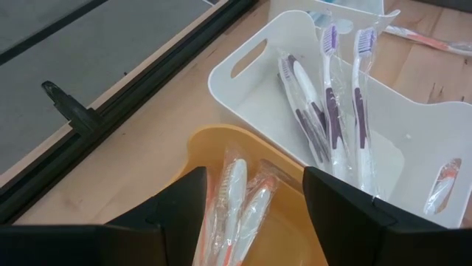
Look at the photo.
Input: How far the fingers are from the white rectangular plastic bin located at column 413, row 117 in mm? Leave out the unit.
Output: 201
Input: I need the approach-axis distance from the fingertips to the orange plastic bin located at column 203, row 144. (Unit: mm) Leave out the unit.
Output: 66
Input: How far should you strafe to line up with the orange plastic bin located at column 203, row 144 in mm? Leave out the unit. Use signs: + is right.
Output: -36
